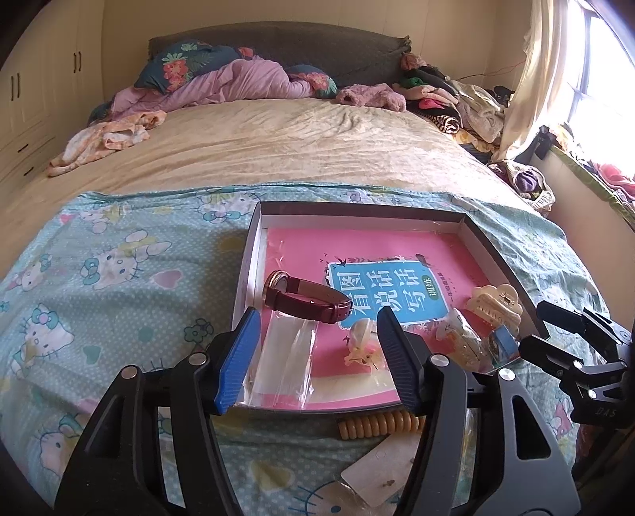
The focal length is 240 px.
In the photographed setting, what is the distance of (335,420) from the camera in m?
0.140

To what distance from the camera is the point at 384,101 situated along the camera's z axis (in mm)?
1160

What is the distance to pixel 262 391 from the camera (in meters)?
0.152

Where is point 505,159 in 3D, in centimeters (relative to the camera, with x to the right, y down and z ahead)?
(129.7, -64.5, 121.6)

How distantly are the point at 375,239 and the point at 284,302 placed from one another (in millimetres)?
163

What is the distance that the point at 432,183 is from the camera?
0.484 metres

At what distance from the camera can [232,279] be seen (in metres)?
0.231

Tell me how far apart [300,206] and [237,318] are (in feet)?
0.544

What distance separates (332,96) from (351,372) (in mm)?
1477

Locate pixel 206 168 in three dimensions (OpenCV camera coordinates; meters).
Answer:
(-0.215, -0.166, 0.422)

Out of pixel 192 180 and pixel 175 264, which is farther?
pixel 192 180

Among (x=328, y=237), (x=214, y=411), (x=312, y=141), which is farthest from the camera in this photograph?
(x=312, y=141)

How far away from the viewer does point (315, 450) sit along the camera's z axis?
0.417 feet

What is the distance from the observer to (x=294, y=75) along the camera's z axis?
114.2 cm

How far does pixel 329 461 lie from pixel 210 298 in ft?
0.560

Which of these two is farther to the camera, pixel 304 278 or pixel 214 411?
pixel 304 278

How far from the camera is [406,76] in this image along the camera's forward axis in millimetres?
1399
